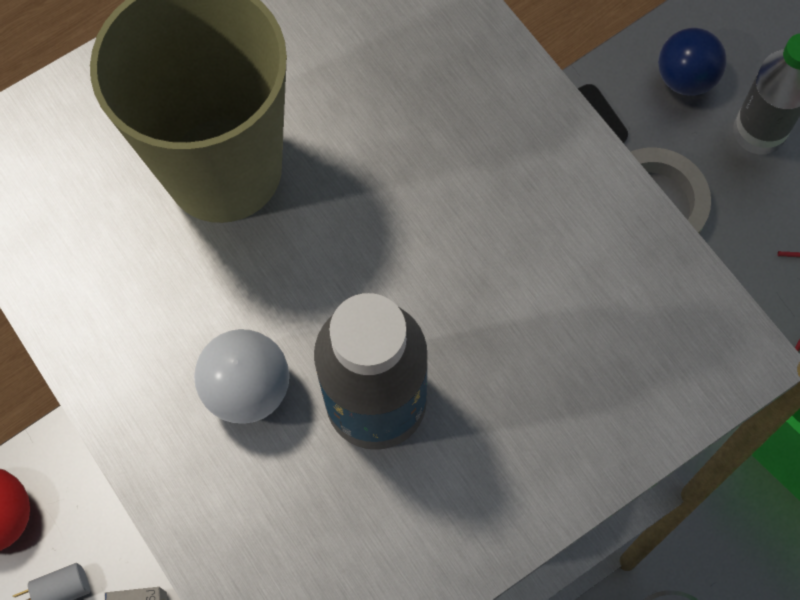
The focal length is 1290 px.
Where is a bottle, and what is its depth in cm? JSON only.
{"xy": [372, 371], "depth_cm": 50.9}
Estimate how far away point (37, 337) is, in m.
0.616
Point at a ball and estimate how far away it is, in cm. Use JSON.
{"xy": [692, 61], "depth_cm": 125.5}
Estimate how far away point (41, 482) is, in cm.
118.3
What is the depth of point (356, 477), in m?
0.590
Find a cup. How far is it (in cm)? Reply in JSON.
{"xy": [198, 97], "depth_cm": 63.2}
